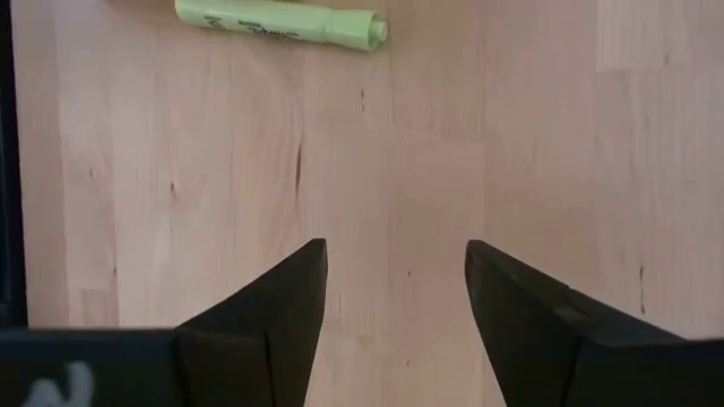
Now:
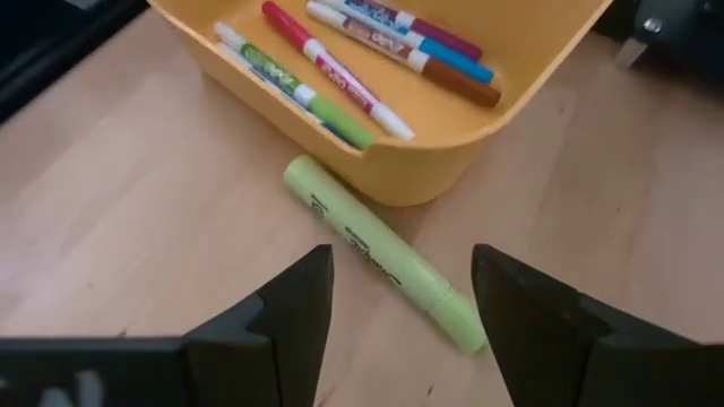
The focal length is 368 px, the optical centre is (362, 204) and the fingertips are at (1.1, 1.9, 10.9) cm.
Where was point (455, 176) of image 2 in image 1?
out of view
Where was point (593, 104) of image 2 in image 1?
out of view
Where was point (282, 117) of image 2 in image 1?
out of view
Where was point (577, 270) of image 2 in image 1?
out of view
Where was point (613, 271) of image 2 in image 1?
out of view
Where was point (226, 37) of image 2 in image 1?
out of view
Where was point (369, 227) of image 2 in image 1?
[258, 8]
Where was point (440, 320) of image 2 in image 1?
[337, 40]
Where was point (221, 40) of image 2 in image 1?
out of view
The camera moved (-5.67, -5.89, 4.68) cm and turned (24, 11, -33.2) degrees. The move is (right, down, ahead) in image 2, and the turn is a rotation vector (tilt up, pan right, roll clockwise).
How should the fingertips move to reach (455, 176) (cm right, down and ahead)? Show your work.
Same point in image 1: out of view, so can't triangulate
Depth ≈ 17.1 cm
Right of the camera = (x - centre x) * depth / focal length = (455 - 362) * 17.1 / 368 = 4.3 cm
Down from the camera = (y - centre y) * depth / focal length = (176 - 204) * 17.1 / 368 = -1.3 cm
From the fingertips = (right, down, depth) - fingertips = (4.3, -1.3, 17.1) - (1.1, 1.9, 10.9) = (3.2, -3.2, 6.2) cm
Between the fingers? no
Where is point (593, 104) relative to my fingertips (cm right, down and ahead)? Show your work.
Same point in image 1: out of view, so can't triangulate
Depth ≈ 22.4 cm
Right of the camera ≈ 14.2 cm
Down from the camera ≈ -6.2 cm
From the fingertips = (right, down, depth) - fingertips = (14.2, -6.2, 22.4) - (1.1, 1.9, 10.9) = (13.1, -8.1, 11.5) cm
Between the fingers? no
